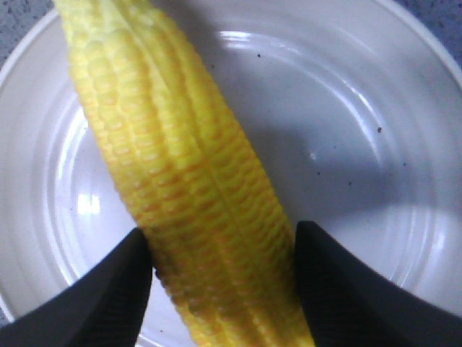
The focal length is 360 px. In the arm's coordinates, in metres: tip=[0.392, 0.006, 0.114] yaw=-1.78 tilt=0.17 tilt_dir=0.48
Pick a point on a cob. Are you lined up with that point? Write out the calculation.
Cob: at (193, 184)
Where the gripper would land: (225, 246)
Offset right in the picture ≈ -0.009 m
Offset up in the picture ≈ 0.026 m
Picture right, in the arm's axes = (cos(yaw), sin(yaw)) = (cos(-1.78), sin(-1.78)) = (-0.208, -0.978)
Picture up, in the arm's axes = (-sin(yaw), cos(yaw)) = (0.978, -0.208)
Move = offset right · picture right + offset up · picture up = -0.009 · (-0.208, -0.978) + 0.026 · (0.978, -0.208) = (0.027, 0.003) m
Goal = tip + move = (0.392, 0.006) + (0.027, 0.003) = (0.419, 0.009) m
Distance to move = √(0.027² + 0.003²) = 0.027 m
Lined up (within 0.02 m)? 0.027 ≥ 0.02, so no
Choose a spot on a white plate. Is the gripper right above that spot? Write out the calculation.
White plate: at (342, 90)
Where the gripper would land: (225, 246)
Offset right in the picture ≈ 0.041 m
Offset up in the picture ≈ 0.051 m
Picture right, in the arm's axes = (cos(yaw), sin(yaw)) = (cos(-1.78), sin(-1.78)) = (-0.208, -0.978)
Picture up, in the arm's axes = (-sin(yaw), cos(yaw)) = (0.978, -0.208)
Move = offset right · picture right + offset up · picture up = 0.041 · (-0.208, -0.978) + 0.051 · (0.978, -0.208) = (0.041, -0.051) m
Goal = tip + move = (0.392, 0.006) + (0.041, -0.051) = (0.433, -0.045) m
Distance to move = √(0.041² + (-0.051)²) = 0.065 m
Lined up (within 0.02 m)? 0.065 ≥ 0.02, so no
